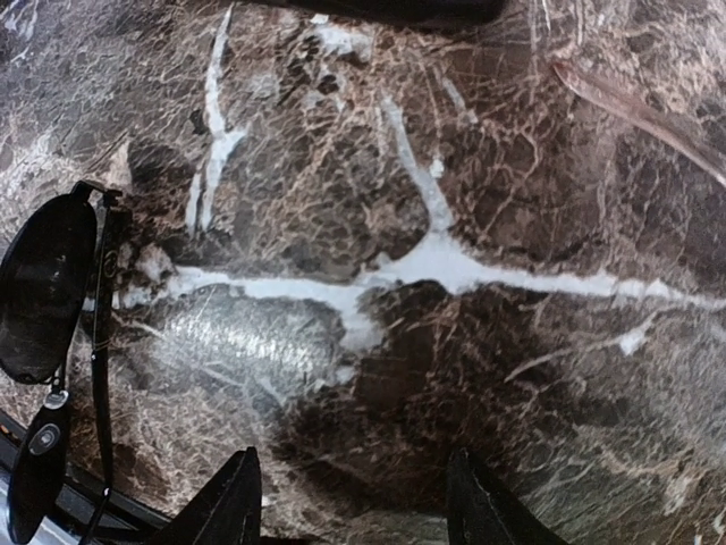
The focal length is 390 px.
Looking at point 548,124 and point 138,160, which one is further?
point 138,160

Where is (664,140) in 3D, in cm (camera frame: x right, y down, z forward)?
(8.5, -3.6, 7.9)

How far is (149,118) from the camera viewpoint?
0.105 metres

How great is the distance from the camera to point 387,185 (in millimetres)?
94

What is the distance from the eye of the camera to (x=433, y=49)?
8.9 centimetres

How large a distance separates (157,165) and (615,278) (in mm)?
134

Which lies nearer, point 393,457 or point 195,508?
point 195,508

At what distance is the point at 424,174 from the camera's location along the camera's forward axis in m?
0.092

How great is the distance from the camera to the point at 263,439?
106 millimetres

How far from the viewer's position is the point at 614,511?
8.8 cm

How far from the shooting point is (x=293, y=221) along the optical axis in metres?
0.099

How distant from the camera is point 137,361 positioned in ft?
0.370

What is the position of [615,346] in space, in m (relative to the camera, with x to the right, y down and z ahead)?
(0.070, 0.019, 0.086)

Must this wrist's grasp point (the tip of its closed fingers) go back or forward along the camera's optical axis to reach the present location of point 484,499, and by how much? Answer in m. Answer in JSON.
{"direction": "back", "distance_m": 0.025}

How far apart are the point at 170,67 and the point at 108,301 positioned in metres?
0.079

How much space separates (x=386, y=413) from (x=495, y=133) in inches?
3.04

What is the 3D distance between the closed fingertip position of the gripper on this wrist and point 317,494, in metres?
0.022

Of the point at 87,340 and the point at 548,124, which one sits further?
the point at 87,340

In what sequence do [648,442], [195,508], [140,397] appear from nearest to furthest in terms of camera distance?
[195,508], [648,442], [140,397]

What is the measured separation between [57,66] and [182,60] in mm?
72

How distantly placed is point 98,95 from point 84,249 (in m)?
0.061

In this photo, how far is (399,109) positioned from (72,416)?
16.4 centimetres

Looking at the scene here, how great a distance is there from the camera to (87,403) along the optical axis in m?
0.120

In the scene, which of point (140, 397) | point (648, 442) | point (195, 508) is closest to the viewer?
point (195, 508)

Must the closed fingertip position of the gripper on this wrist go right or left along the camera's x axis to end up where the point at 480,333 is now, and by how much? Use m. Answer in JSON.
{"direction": "right", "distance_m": 0.031}

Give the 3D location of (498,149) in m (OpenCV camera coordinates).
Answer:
(0.036, -0.031, 0.088)

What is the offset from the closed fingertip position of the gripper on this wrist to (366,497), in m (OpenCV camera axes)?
(0.004, 0.014, 0.008)
